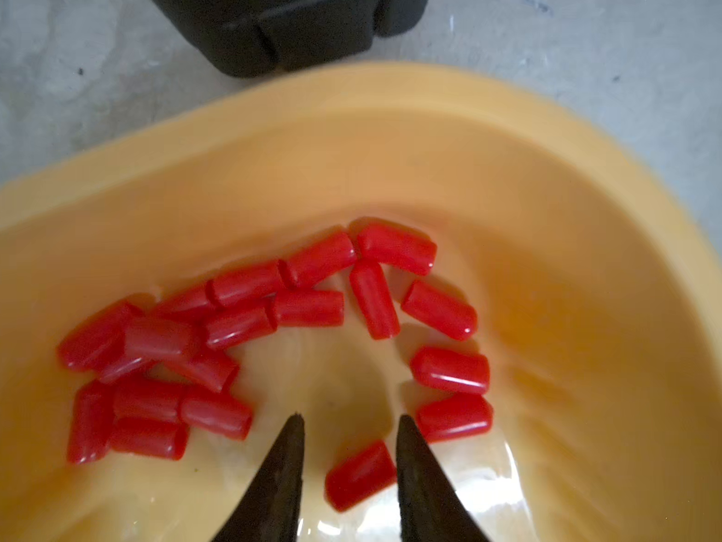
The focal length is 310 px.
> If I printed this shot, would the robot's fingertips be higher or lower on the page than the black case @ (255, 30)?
Lower.
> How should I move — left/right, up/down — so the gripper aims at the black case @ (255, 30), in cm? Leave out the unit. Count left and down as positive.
(2, -10)
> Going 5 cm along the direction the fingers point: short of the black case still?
No.
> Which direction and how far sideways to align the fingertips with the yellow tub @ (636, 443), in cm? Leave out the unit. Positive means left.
-5
